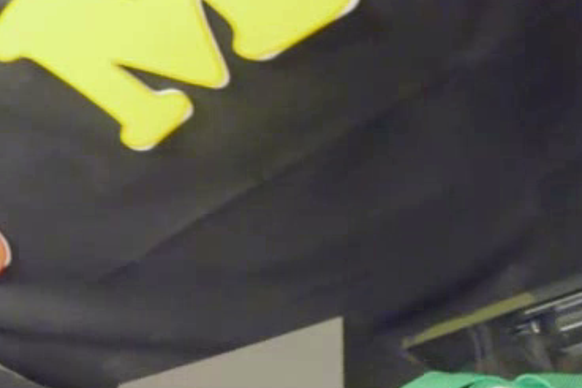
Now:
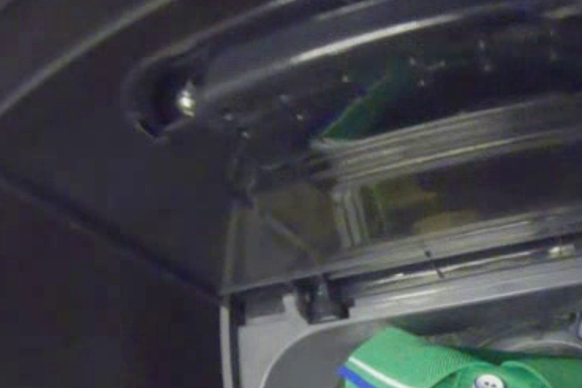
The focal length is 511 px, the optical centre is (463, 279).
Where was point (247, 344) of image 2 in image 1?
out of view
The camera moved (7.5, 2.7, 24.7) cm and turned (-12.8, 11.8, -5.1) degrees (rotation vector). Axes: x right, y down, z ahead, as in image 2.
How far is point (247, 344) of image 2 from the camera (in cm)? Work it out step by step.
In image 1: out of view, so can't triangulate
Depth ≈ 29.7 cm
